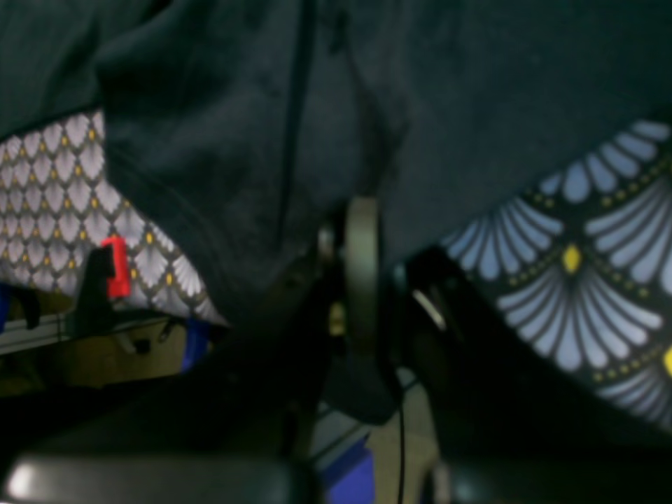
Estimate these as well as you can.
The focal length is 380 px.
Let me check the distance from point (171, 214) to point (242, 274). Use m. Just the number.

0.054

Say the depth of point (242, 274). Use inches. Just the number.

5.9

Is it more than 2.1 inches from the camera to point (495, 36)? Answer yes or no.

Yes

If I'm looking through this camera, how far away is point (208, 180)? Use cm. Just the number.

16.4

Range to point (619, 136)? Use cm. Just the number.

7.8

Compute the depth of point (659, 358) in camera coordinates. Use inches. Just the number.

2.9

